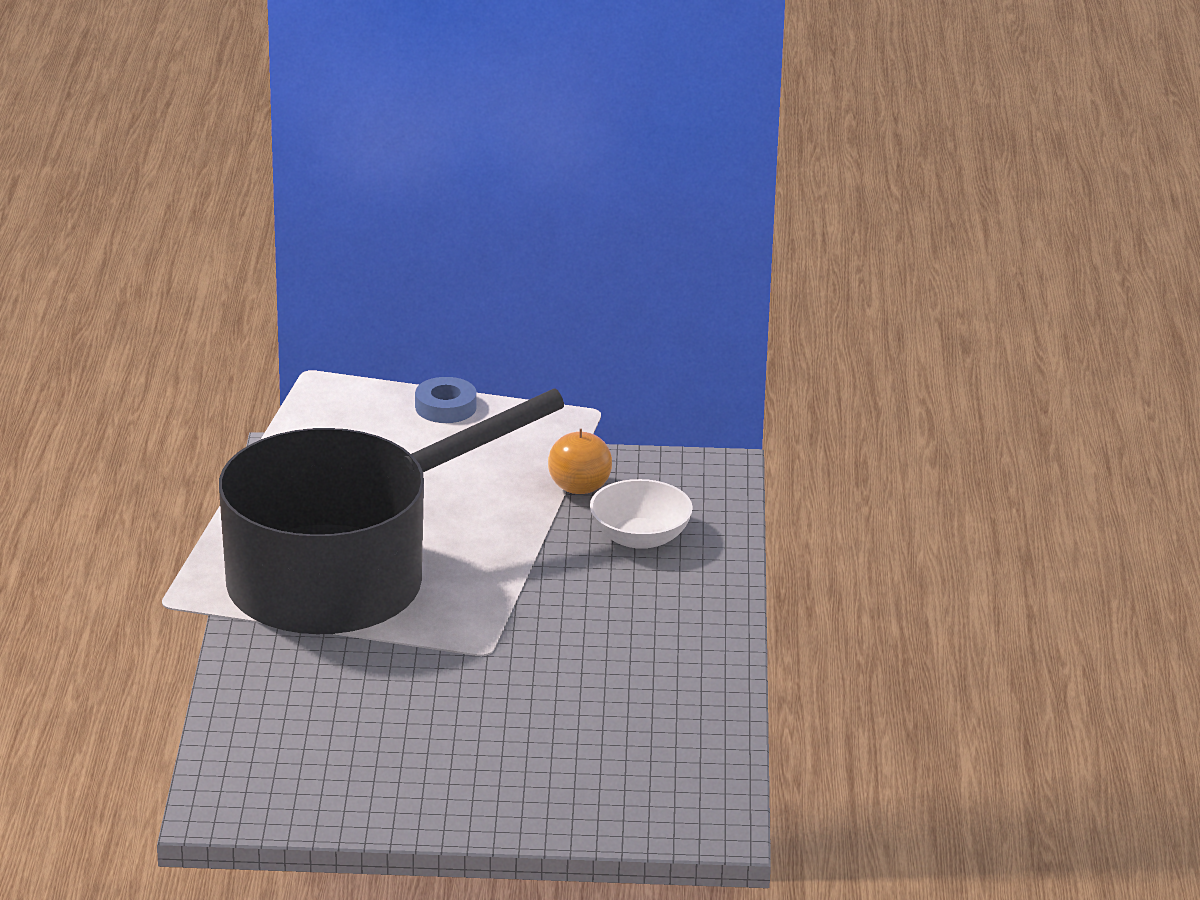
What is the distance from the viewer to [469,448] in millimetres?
3521

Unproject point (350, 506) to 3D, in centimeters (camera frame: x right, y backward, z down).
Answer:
(-25.2, -358.2, 5.7)

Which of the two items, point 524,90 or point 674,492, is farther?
point 524,90

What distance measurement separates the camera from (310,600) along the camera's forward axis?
3.414m

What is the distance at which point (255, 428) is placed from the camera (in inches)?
213.54

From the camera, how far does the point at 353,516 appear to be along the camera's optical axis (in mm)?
3587

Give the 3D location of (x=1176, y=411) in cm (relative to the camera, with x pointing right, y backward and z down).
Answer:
(89.8, -552.3, -6.0)

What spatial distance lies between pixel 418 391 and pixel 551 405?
0.288 m

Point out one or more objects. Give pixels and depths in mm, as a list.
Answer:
- bowl [641, 512]: 3625 mm

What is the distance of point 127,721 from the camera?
476.8 cm

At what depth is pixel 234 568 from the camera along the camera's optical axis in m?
3.449

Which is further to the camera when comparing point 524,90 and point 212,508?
point 212,508

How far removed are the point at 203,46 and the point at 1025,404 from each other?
6.177ft

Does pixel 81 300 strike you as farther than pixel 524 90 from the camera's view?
Yes

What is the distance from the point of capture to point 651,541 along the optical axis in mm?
3549

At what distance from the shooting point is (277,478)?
355.2 cm

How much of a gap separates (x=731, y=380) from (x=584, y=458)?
1.730 feet

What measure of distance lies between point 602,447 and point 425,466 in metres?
0.224
